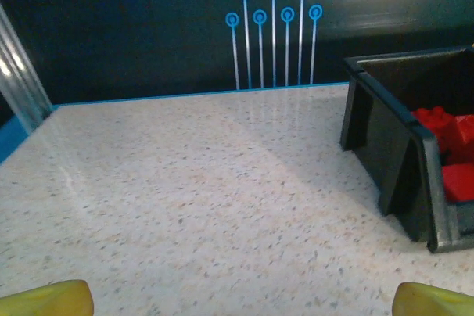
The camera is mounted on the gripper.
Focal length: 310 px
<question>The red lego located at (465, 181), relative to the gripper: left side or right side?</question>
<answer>Right</answer>
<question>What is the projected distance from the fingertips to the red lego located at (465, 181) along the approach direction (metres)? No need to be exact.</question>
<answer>0.12 m</answer>
